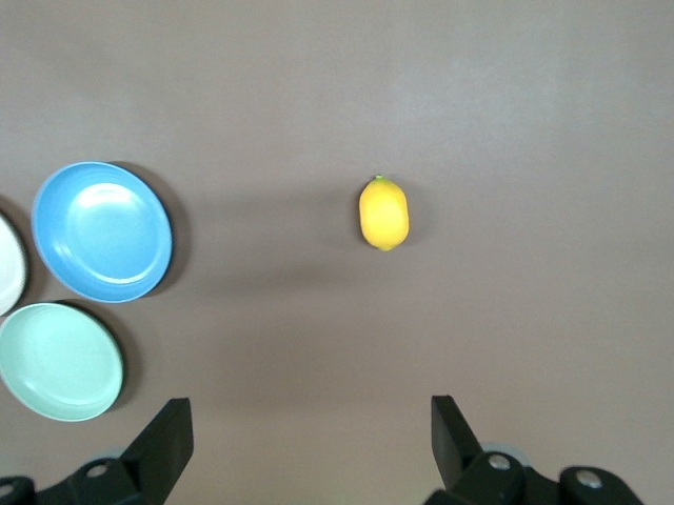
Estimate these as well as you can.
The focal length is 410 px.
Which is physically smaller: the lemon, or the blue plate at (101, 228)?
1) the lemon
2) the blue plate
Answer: 1)
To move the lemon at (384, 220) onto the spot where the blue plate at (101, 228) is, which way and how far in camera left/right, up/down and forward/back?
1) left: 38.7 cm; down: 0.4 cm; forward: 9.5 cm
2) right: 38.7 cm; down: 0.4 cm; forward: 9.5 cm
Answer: 1)
